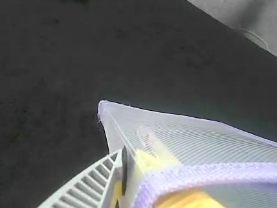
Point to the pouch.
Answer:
[237, 146]

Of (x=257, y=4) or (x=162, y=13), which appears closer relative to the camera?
(x=162, y=13)

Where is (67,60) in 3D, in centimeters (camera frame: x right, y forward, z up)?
(-7.9, 33.6, 4.8)

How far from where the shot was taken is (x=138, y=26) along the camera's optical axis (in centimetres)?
37.7

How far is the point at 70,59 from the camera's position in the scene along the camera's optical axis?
337 mm

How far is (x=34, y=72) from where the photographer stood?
0.322 metres

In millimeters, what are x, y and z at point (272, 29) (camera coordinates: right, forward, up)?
(267, 572, 148)

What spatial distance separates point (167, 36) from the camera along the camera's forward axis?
376 millimetres

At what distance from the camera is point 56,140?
28.8 centimetres

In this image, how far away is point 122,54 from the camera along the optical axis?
0.352 metres

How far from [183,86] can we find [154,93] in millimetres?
36

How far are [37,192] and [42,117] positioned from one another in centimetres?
7.2

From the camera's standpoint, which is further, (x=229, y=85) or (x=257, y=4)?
(x=257, y=4)

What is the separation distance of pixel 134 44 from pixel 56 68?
9.7 cm

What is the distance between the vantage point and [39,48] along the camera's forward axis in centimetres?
33.8

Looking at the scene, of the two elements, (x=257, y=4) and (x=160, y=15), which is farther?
(x=257, y=4)

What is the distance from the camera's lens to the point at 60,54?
33.8cm

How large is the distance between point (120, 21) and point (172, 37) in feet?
0.226
